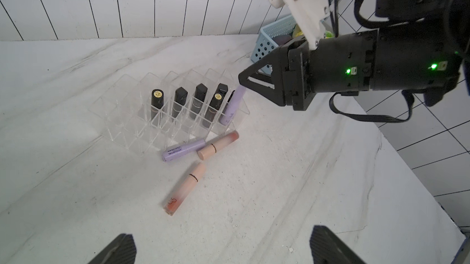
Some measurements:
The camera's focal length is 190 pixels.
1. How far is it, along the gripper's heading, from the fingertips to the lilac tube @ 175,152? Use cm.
21.6
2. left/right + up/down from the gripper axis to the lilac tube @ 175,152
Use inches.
left by 2.5, down by 3.5
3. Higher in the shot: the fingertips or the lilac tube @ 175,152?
the lilac tube @ 175,152
